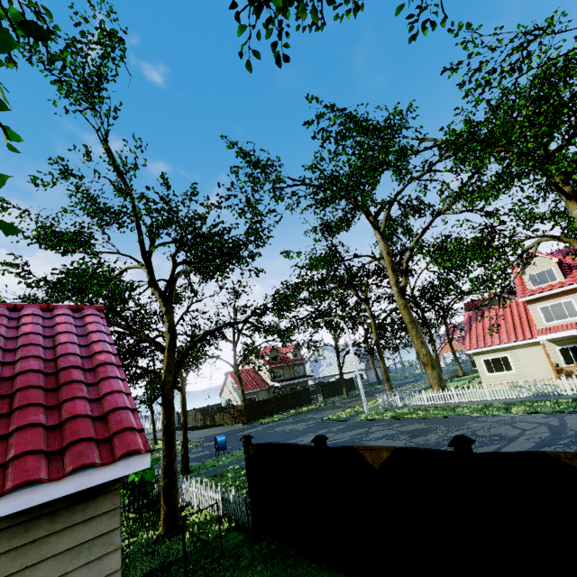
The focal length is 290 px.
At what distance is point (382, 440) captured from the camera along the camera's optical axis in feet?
52.1

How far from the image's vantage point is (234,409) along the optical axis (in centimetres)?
3666

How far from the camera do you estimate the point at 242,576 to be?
6312 mm

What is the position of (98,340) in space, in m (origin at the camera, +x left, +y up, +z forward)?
(4.06, -1.11, 6.18)

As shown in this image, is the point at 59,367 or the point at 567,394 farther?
the point at 567,394

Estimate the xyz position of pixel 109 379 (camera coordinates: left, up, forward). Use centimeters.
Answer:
(327, -166, 527)

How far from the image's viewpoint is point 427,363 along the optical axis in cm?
2450

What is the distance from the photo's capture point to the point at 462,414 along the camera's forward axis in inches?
707

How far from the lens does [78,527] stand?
3920 millimetres

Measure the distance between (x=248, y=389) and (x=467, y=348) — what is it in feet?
95.4

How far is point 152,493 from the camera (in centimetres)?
1312

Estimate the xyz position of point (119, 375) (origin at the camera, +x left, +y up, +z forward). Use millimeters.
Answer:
(3225, -1660, 5504)

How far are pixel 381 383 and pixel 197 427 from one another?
99.7 ft

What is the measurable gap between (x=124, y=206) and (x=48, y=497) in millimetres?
10640

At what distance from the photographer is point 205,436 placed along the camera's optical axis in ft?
100

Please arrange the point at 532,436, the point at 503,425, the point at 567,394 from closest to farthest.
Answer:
the point at 532,436 < the point at 503,425 < the point at 567,394

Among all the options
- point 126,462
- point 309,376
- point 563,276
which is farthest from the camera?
point 309,376

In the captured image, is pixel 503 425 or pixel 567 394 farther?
pixel 567 394

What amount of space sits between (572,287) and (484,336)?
23.0 feet

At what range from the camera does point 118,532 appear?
4164 mm

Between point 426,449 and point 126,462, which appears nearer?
point 126,462

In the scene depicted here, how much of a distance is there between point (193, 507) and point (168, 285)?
819cm

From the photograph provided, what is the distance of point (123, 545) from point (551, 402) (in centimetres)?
2086
